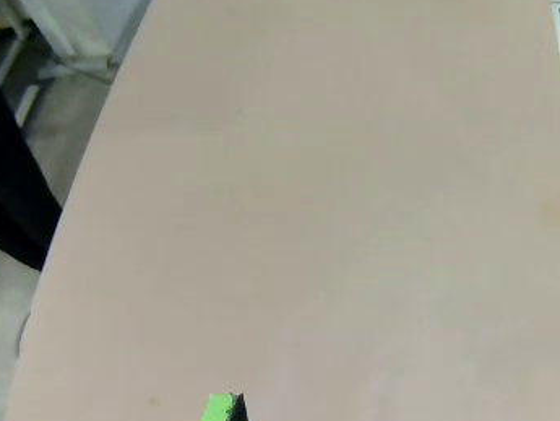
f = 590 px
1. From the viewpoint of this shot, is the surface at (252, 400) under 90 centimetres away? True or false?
True.
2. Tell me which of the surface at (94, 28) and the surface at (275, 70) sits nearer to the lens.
surface at (275, 70)
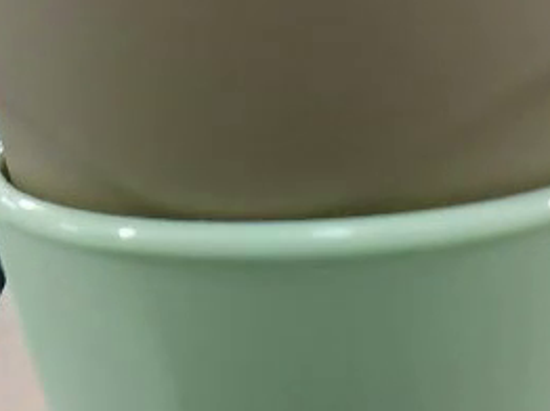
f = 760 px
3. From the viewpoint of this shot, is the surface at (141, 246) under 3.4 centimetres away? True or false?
False.
